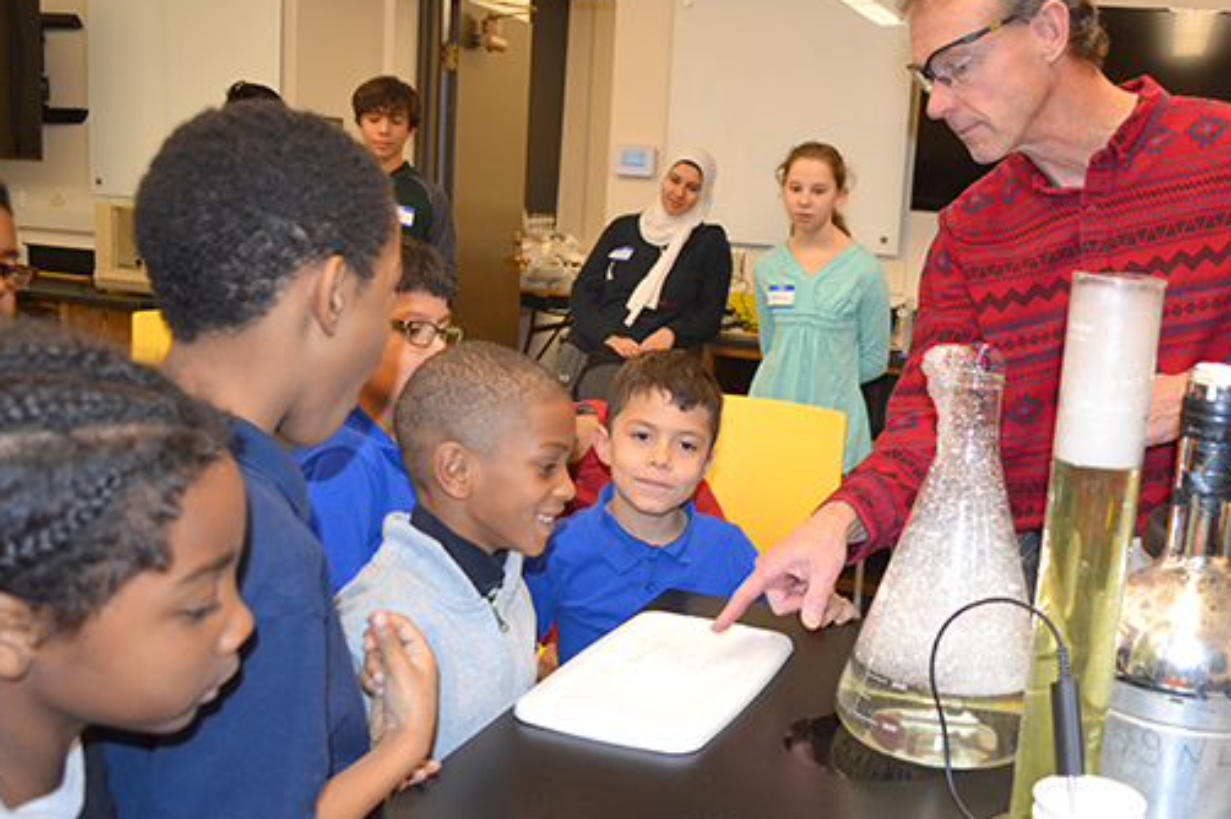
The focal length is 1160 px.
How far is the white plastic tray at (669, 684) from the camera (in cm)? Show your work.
Edges: (513, 710), (791, 642)
Actual size ≈ 22.4 cm
Apparent size = sqrt((791 - 513)^2 + (710 - 642)^2) = 286 px
Distance = focal length * actual size / apparent size = 1160 * 22.4 / 286 = 90.9 cm
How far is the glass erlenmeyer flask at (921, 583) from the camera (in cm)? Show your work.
Edges: (987, 347), (918, 764)
Actual size ≈ 31.0 cm
Apparent size = sqrt((987 - 918)^2 + (764 - 347)^2) = 423 px
Distance = focal length * actual size / apparent size = 1160 * 31.0 / 423 = 85.0 cm
